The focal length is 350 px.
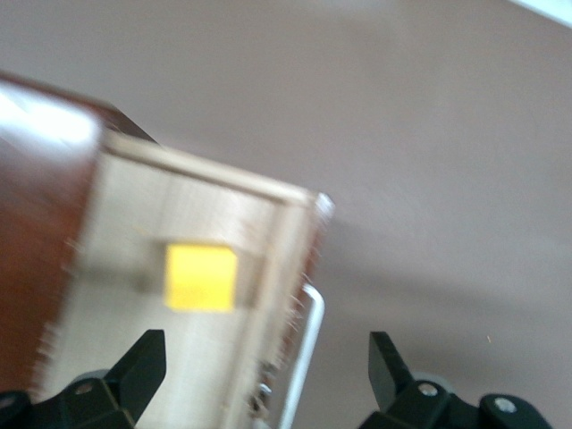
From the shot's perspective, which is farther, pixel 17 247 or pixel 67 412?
pixel 17 247

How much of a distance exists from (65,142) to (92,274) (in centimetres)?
13.9

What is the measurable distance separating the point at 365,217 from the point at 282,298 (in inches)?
9.01

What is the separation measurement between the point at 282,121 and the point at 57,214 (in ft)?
0.978

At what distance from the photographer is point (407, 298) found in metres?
0.491

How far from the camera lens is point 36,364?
0.693 feet

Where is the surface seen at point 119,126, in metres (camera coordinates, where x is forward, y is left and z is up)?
(0.228, 0.112, 0.061)

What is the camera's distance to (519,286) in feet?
1.718

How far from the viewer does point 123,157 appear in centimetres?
28.1

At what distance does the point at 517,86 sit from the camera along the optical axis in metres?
0.504

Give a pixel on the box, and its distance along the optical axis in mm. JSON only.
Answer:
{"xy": [36, 135], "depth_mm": 204}

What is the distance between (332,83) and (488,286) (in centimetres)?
37.3

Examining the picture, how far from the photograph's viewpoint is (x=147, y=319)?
12.46 inches

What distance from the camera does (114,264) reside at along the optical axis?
1.003 feet

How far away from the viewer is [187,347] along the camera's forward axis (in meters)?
0.325

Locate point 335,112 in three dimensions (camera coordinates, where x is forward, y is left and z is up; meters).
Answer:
(0.457, -0.062, 0.140)

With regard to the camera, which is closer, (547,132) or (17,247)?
(17,247)

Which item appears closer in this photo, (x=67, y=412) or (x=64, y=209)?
(x=67, y=412)
